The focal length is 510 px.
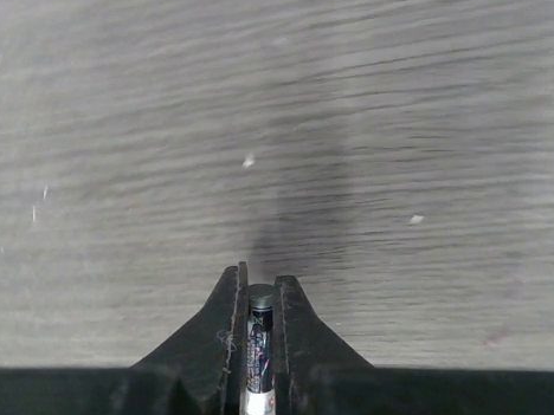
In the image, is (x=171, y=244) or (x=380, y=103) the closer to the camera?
(x=380, y=103)

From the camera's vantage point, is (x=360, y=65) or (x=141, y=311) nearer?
(x=360, y=65)

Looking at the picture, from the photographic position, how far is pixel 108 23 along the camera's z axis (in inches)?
5.60

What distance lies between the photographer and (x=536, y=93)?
0.12 m

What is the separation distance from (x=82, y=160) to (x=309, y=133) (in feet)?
0.23

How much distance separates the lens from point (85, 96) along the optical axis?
0.15 meters

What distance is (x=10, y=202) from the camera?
169mm

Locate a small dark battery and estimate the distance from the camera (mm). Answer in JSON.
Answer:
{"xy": [259, 339], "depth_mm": 111}

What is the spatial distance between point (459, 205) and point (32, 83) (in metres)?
0.13

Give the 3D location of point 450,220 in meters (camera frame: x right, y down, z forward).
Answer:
(0.047, 0.004, 0.139)

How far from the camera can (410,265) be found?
14.6 cm

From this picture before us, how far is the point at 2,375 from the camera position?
0.110 feet

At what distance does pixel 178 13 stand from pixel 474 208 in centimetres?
9.4

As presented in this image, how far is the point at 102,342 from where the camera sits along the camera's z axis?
0.18 m

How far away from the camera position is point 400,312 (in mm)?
152

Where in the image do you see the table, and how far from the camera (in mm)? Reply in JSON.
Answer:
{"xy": [478, 121], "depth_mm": 130}

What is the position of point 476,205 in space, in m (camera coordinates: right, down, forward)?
(0.053, -0.001, 0.136)

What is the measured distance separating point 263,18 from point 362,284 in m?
0.08
